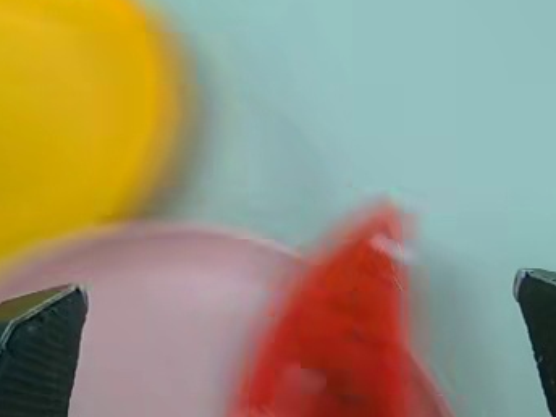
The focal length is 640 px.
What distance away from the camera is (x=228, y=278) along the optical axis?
9.19 inches

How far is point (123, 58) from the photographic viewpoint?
0.284 meters

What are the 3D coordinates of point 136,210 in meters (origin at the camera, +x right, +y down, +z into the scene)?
(-0.056, 0.001, 0.253)

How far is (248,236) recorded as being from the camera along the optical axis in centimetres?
23.5

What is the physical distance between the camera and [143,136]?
0.864 ft

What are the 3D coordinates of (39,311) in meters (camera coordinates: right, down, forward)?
(-0.032, 0.014, 0.082)

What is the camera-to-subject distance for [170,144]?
27.3 centimetres

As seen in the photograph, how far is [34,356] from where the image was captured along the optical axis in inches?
3.01

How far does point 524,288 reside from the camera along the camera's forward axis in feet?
0.332

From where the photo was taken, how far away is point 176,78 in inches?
11.54

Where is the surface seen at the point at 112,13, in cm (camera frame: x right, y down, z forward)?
(-7.5, -8.8, 29.3)

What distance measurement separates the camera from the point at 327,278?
0.689ft
